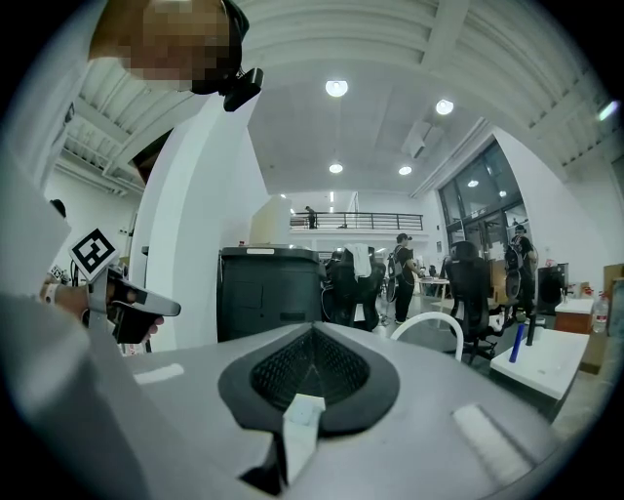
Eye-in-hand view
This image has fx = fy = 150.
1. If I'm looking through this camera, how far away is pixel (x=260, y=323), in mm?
636
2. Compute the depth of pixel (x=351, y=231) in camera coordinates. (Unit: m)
6.026
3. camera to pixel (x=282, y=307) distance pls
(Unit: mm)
654
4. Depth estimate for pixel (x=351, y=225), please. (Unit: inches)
249.0
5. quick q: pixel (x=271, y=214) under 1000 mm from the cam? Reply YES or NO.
NO
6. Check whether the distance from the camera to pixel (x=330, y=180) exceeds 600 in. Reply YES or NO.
NO
